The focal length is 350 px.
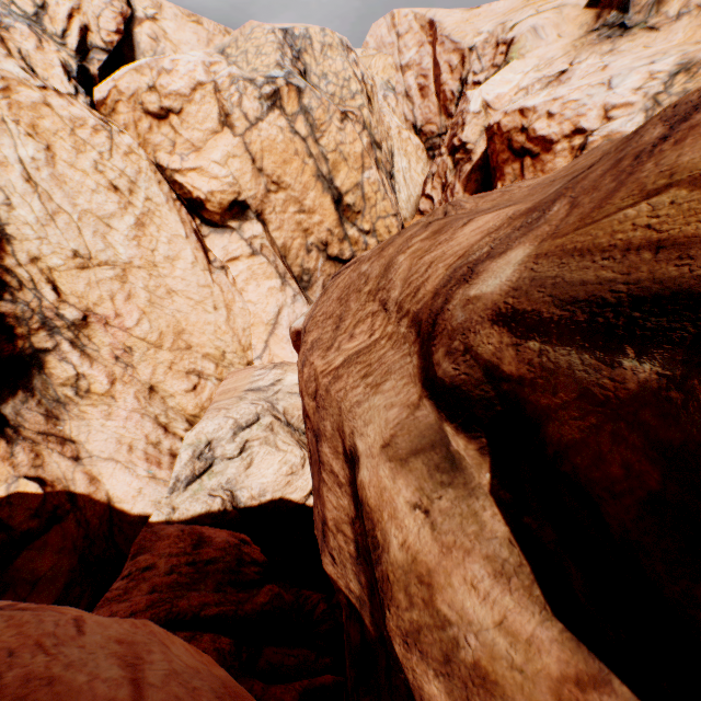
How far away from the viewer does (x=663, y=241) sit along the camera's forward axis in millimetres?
2488

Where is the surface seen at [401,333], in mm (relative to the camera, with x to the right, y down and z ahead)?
(838, -279, 5766)

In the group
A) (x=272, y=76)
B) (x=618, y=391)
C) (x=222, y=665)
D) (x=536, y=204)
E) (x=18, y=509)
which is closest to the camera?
(x=618, y=391)

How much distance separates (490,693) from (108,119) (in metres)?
28.2

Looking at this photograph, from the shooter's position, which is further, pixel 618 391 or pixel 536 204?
pixel 536 204

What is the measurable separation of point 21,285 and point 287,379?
1172 centimetres

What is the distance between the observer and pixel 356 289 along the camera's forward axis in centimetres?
711

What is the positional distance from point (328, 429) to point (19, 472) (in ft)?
44.4

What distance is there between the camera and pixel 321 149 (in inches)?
1011

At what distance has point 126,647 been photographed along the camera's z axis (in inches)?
129

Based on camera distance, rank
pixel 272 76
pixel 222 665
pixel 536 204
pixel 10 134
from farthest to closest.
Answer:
pixel 272 76 → pixel 10 134 → pixel 222 665 → pixel 536 204

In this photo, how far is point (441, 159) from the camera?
103 ft

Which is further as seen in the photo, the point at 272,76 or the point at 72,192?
the point at 272,76

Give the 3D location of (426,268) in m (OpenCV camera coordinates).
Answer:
(1.22, -1.30, 5.60)

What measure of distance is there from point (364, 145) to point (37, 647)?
31980mm

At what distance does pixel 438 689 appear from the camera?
3.22 m

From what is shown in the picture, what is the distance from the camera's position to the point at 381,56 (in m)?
39.1

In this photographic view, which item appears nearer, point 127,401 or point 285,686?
point 285,686

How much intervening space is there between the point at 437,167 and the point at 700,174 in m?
33.6

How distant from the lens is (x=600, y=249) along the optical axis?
296cm

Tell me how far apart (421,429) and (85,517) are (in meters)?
14.6

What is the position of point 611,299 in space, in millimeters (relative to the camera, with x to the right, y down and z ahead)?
(1943, -379, 2607)

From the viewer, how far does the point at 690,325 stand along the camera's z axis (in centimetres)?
206
